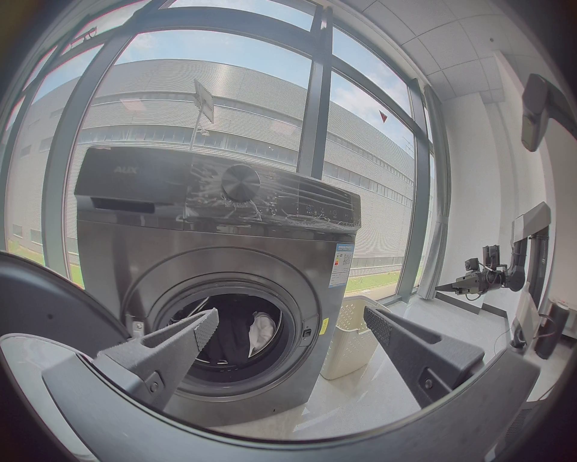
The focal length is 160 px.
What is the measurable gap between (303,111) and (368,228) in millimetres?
988

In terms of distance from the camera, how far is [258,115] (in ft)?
2.511

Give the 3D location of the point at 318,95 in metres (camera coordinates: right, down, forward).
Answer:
(0.187, -0.794, 0.735)

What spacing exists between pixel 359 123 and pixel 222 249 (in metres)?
1.360

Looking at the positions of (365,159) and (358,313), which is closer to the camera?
(358,313)

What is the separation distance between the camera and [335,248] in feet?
1.167

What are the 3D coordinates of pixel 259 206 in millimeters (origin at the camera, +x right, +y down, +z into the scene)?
(-46, -40, 259)

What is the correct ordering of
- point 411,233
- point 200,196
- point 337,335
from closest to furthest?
1. point 200,196
2. point 337,335
3. point 411,233

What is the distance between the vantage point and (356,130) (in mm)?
1023

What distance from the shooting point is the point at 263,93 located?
75.3cm

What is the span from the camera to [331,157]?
0.955m

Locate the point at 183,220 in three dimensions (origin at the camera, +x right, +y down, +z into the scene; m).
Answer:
(-0.159, -0.015, 0.215)

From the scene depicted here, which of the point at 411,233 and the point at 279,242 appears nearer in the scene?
the point at 279,242

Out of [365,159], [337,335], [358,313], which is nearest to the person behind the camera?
[337,335]

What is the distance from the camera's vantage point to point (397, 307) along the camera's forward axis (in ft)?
4.388

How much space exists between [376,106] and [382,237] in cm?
123.8

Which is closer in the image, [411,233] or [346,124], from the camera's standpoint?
[346,124]

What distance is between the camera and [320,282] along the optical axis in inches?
13.87

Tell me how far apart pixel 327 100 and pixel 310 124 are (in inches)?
7.29

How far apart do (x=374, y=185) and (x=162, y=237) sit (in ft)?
4.528

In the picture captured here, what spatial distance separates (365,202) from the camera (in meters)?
1.133

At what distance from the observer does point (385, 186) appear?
1229 mm

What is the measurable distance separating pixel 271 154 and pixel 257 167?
0.650 meters
